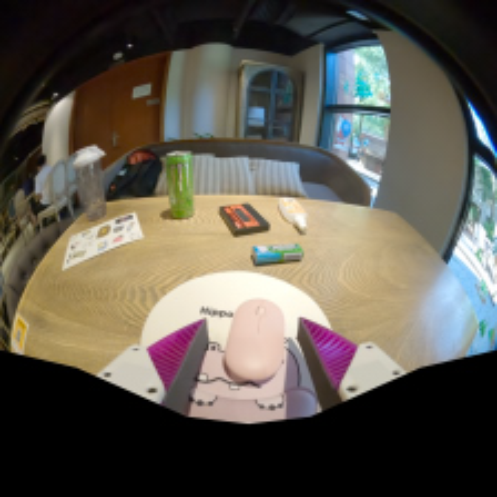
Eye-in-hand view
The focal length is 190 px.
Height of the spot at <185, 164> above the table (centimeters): 12.9
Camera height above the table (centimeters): 20.8
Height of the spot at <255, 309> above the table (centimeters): 2.1
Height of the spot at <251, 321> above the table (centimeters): 2.1
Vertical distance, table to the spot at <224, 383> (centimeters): 0.0
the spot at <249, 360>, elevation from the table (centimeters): 2.2
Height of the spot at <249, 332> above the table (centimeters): 2.2
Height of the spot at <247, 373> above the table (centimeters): 2.0
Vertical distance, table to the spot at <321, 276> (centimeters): 0.0
